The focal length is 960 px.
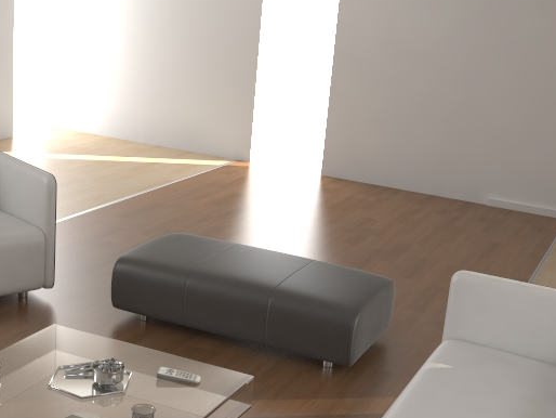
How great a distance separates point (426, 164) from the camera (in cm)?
814

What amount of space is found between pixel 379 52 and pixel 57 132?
327 centimetres

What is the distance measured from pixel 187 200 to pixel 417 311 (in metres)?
2.49

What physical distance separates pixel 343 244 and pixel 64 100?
4.14 m

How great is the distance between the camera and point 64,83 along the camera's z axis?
945cm

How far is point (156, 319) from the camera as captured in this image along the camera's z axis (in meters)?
4.85

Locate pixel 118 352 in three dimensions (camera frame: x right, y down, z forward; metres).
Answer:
(-0.61, 0.55, 3.69)

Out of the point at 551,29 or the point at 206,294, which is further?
the point at 551,29

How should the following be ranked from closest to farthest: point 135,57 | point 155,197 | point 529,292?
point 529,292 → point 155,197 → point 135,57

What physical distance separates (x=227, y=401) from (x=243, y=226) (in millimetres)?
3340

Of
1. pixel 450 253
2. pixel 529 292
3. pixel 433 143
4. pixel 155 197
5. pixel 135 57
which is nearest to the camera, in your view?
pixel 529 292

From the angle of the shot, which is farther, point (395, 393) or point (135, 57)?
point (135, 57)

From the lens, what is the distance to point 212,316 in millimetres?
4547

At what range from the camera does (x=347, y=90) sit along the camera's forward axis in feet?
27.2

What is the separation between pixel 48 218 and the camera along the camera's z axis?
4.88 m

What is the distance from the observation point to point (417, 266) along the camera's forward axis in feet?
20.1

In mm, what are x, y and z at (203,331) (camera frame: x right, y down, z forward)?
(-368, 611, 4756)

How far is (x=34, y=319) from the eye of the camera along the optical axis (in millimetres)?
4715

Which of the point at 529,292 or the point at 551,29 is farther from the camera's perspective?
the point at 551,29

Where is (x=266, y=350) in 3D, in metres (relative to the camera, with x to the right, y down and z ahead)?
(-0.05, 0.68, 4.60)

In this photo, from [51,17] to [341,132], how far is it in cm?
313

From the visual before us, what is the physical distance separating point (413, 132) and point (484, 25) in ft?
3.44

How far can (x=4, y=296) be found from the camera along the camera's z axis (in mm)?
4994
